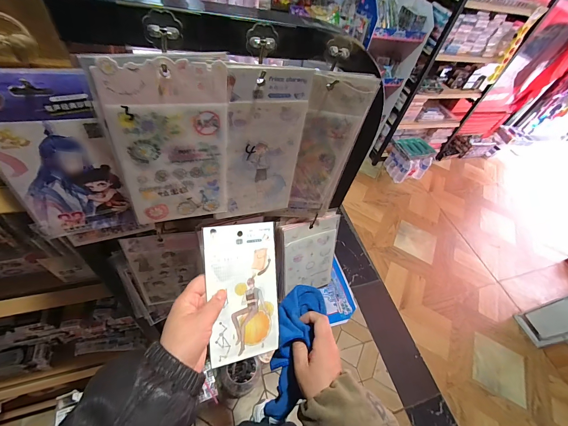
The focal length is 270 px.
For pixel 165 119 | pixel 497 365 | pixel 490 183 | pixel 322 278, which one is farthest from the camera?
pixel 490 183

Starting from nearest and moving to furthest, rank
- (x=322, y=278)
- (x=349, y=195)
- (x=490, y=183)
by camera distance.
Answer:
(x=322, y=278)
(x=349, y=195)
(x=490, y=183)

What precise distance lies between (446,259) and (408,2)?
4.956ft

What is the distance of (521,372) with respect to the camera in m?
1.283

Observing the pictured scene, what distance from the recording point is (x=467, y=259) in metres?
1.714

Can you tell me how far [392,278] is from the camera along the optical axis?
1561 millimetres

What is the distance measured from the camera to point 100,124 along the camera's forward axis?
22.5 centimetres

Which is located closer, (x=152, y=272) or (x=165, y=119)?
(x=165, y=119)

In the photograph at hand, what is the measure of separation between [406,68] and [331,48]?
1728 mm

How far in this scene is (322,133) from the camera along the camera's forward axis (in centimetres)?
31.5

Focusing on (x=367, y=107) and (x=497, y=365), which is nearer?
(x=367, y=107)

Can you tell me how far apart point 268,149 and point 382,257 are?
1518mm

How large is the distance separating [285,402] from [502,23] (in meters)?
2.145

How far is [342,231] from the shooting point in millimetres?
1692

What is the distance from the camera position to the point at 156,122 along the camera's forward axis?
236mm

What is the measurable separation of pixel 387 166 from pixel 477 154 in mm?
902

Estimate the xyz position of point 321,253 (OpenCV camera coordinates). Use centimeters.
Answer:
(6.8, 7.3, 49.5)

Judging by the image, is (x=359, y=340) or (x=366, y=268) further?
(x=366, y=268)

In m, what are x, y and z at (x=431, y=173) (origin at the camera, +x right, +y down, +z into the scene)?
(1.181, -0.315, 2.164)

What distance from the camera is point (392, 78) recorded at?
170.5 cm

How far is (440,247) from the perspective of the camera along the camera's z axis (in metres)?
1.738

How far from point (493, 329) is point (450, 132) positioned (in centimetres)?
141.3

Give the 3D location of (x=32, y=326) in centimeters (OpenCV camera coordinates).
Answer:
(-59.8, 27.1, 64.5)
